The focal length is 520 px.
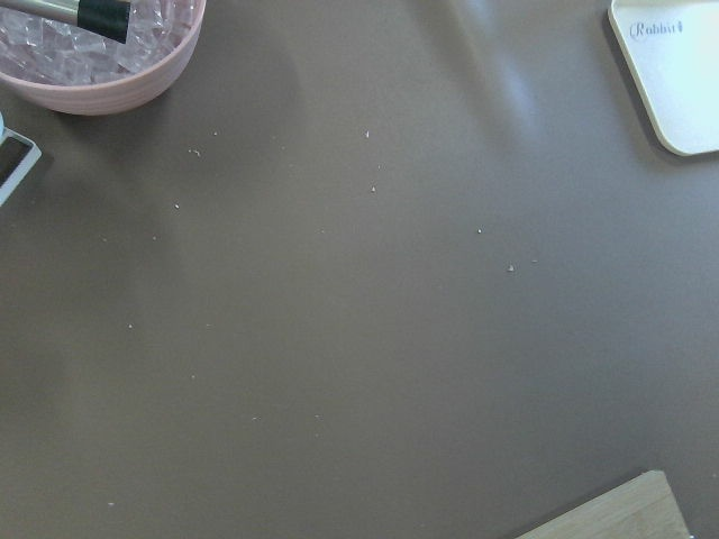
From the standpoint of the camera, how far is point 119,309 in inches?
16.69

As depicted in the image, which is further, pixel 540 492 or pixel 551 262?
pixel 551 262

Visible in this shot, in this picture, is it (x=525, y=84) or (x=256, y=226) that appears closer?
(x=256, y=226)

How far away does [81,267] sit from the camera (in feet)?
1.40

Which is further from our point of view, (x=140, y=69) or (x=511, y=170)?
(x=511, y=170)

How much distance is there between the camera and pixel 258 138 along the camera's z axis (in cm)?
49.3

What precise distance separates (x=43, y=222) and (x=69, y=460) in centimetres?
19.1

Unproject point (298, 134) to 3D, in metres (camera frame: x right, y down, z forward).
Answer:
(-0.059, -0.133, 0.503)

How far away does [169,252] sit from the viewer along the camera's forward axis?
44.5 centimetres

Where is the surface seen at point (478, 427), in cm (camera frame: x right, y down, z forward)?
(10.5, 13.7, 46.4)

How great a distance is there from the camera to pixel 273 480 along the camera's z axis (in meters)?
0.41

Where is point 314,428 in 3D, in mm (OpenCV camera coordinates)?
(-38, 129, 433)

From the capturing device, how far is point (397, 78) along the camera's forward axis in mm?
547

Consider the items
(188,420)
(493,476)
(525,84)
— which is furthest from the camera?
(525,84)

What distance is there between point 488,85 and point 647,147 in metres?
0.20

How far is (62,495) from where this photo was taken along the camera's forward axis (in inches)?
14.94

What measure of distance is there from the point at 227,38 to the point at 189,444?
380 mm

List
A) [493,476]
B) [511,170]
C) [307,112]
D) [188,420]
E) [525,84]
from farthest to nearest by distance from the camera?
[525,84]
[511,170]
[307,112]
[493,476]
[188,420]

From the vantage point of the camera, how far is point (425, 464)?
0.45 meters

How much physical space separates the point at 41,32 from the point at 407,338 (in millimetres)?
394

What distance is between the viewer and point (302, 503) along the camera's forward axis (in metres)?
0.41

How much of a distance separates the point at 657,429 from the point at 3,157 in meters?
0.64

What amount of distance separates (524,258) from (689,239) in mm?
208
